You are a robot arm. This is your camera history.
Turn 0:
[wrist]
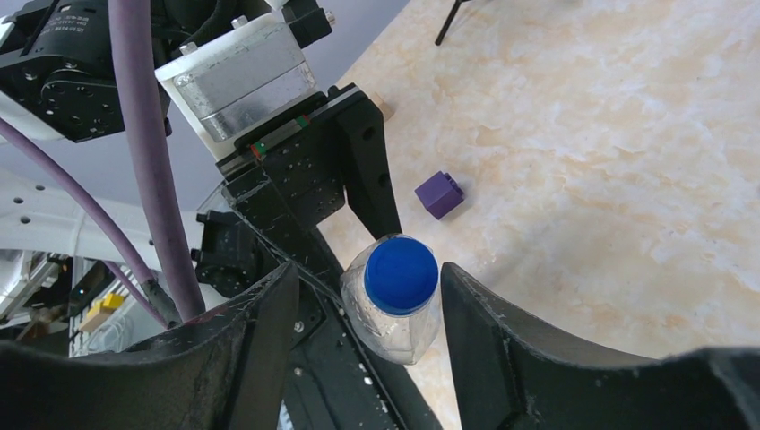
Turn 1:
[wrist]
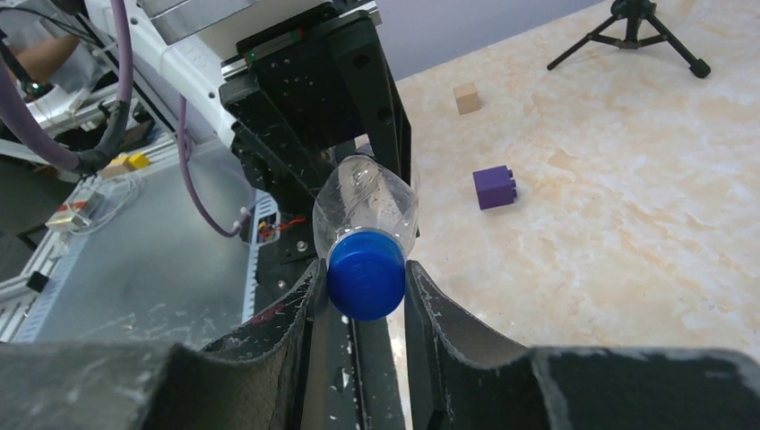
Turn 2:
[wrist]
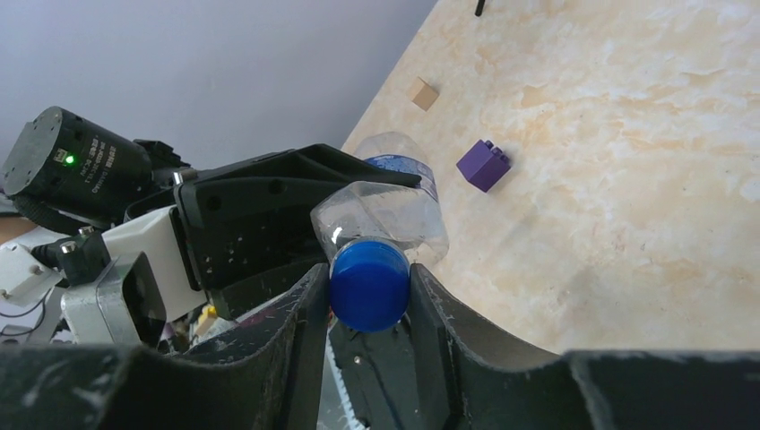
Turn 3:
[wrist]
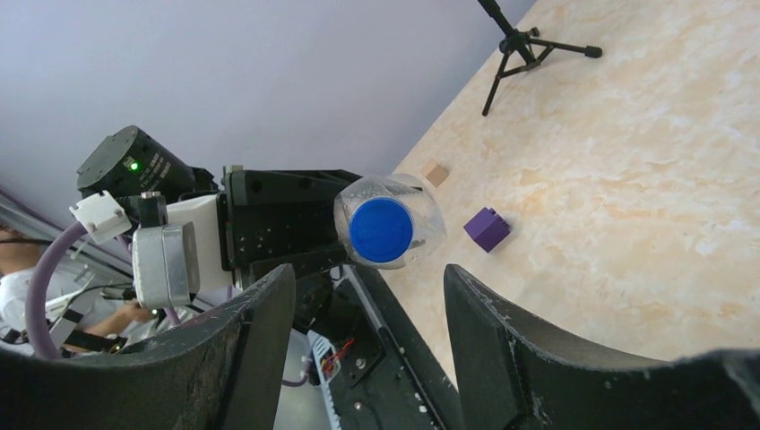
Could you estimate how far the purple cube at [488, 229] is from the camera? about 46.2 cm
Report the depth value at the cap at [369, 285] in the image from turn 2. about 13.7 cm
